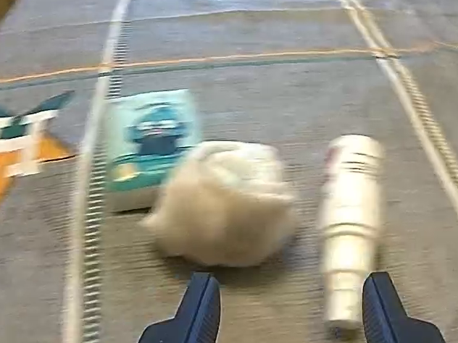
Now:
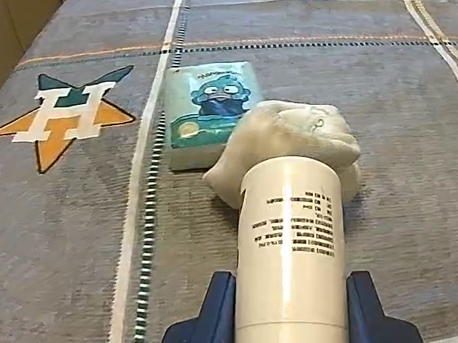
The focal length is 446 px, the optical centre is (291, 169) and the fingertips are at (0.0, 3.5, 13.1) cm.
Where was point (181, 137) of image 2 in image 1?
[119, 180]
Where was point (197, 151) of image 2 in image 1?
[136, 193]
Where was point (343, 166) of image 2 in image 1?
[279, 212]
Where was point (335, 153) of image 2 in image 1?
[268, 205]
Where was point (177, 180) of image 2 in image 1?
[119, 222]
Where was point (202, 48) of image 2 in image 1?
[142, 70]
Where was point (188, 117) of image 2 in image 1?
[125, 158]
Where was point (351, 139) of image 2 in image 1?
[284, 187]
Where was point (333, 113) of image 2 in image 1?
[268, 158]
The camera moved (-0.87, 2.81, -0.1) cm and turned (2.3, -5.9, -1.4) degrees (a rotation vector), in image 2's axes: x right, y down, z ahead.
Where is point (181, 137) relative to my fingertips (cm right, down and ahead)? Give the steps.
Match in image 1: (119, 180)
Lens distortion: small
With the camera's turn undone = (119, 180) rotated by (-2.3, 5.9, 1.4) degrees = (169, 194)
Parallax in y = 194 − 137 = 57 px
Pixels from centre = 194 − 169 = 25 px
Depth = (focal length × move down − pixels from centre × move ahead) ÷ parallax = (446 × 2.81 − 25 × (-0.1)) ÷ 57 = (1253.26 − (-2.5)) ÷ 57 = 1255.76 ÷ 57 = 22.0 cm
Right of the camera = (x − centre x) × depth ÷ focal length = (181 − 291) × 22.0 ÷ 446 = -5.4 cm
Down from the camera = (y − centre y) × depth ÷ focal length = (137 − 169) × 22.0 ÷ 446 = -1.6 cm
Offset = (right, down, depth) − fingertips = (-5.4, -1.6, 22.0) − (0.0, 3.5, 13.1) = (-5.4, -5.1, 8.9) cm
Is that point where the fingertips would close? no
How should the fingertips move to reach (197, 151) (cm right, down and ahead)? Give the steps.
Match in image 1: (136, 193)
Lens distortion: small
With the camera's turn undone = (136, 193) rotated by (-2.3, 5.9, 1.4) degrees = (185, 207)
Parallax in y = 207 − 151 = 56 px
Pixels from centre = 207 − 169 = 38 px
Depth = (focal length × move down − pixels from centre × move ahead) ÷ parallax = (446 × 2.81 − 38 × (-0.1)) ÷ 56 = (1253.26 − (-3.8)) ÷ 56 = 1257.06 ÷ 56 = 22.4 cm
Right of the camera = (x − centre x) × depth ÷ focal length = (197 − 291) × 22.4 ÷ 446 = -4.7 cm
Down from the camera = (y − centre y) × depth ÷ focal length = (151 − 169) × 22.4 ÷ 446 = -0.9 cm
Offset = (right, down, depth) − fingertips = (-4.7, -0.9, 22.4) − (0.0, 3.5, 13.1) = (-4.7, -4.4, 9.3) cm
Is that point where the fingertips would close? no
